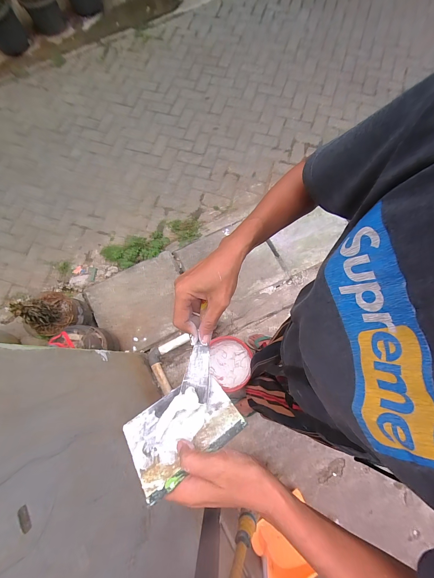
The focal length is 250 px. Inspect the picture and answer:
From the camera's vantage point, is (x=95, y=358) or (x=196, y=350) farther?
(x=95, y=358)

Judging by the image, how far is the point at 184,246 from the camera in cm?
155.0

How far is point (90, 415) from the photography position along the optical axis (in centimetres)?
64.1

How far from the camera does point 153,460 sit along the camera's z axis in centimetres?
25.7

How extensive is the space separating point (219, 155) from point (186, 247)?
2.559ft

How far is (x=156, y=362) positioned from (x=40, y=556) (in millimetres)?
863

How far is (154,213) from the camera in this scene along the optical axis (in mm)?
1649

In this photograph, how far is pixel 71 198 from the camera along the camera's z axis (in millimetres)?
1693

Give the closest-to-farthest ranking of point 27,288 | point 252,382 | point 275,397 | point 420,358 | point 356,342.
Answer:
point 420,358, point 356,342, point 275,397, point 252,382, point 27,288

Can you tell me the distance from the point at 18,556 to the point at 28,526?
0.034 meters

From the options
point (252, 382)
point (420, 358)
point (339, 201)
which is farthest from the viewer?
point (252, 382)

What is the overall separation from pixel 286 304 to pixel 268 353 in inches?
30.15

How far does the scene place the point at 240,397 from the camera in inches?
45.91

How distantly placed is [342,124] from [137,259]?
67.90 inches

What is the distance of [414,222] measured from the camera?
191mm

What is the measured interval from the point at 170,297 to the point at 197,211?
64.6 cm

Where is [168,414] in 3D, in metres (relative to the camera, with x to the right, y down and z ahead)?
(-0.056, 0.145, 0.286)

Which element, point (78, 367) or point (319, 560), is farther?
point (78, 367)

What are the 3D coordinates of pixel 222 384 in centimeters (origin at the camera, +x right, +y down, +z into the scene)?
(2.7, 46.2, 119.3)

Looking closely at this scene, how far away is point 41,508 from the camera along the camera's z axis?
0.396 m

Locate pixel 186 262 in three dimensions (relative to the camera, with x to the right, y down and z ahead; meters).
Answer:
(-0.185, -0.162, 1.517)

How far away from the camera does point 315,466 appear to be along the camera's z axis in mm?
1099
